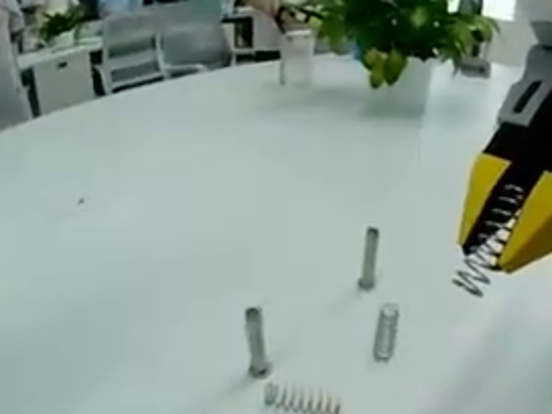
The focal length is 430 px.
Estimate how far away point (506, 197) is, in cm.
18.2
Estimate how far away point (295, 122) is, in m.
0.785
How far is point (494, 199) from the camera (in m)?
0.184
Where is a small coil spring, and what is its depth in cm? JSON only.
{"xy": [295, 400], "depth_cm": 28.4}
